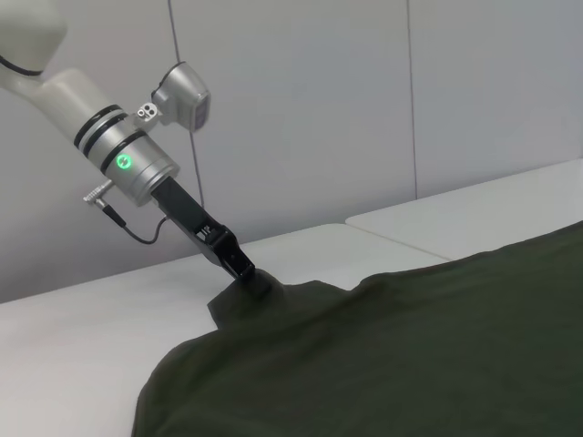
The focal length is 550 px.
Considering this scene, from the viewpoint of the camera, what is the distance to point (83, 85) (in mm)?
557

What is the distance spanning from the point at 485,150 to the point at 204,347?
29.80 inches

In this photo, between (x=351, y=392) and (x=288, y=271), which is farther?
(x=288, y=271)

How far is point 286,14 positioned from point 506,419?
681mm

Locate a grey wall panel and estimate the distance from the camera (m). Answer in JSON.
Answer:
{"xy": [301, 101], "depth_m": 0.899}

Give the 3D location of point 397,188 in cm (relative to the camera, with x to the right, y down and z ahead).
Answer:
(18.3, -5.6, 100.6)

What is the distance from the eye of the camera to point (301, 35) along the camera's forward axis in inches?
34.35

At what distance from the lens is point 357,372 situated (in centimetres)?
44.4

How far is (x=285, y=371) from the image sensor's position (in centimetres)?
45.7

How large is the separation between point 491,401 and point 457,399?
0.89 inches

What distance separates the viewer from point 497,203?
2.977 feet

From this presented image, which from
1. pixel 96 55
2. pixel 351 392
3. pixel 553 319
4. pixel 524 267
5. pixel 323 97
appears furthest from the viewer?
pixel 323 97

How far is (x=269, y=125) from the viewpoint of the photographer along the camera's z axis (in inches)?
35.03

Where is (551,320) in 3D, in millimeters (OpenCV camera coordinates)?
(228, 90, 499)

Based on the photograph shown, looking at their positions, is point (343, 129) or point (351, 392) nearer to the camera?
point (351, 392)

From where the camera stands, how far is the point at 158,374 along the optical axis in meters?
0.464

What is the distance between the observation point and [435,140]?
1.010 meters

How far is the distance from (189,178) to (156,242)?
0.111 meters
